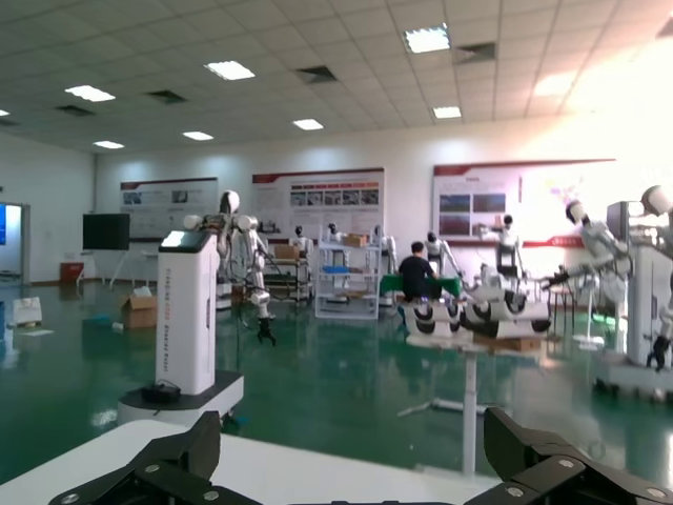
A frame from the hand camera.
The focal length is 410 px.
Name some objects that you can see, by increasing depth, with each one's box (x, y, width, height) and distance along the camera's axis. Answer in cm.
white robot base cabinet: [119, 191, 157, 234]; 225.5 cm
ceiling light panel: [404, 24, 46, 30]; 420.4 cm
ceiling light panel: [205, 61, 51, 19]; 498.4 cm
cardboard box: [121, 295, 37, 34]; 506.3 cm
ceiling light panel: [65, 85, 51, 17]; 567.0 cm
white metal shelf rack: [314, 230, 68, 90]; 584.5 cm
cardboard box: [344, 234, 23, 13]; 600.8 cm
wall poster board: [432, 159, 209, 88]; 611.6 cm
ceiling light panel: [433, 106, 29, 13]; 614.0 cm
cardboard box: [274, 244, 26, 16]; 672.7 cm
ceiling light panel: [293, 119, 31, 11]; 674.2 cm
wall poster board: [252, 168, 132, 74]; 694.1 cm
wall poster board: [120, 178, 99, 64]; 736.2 cm

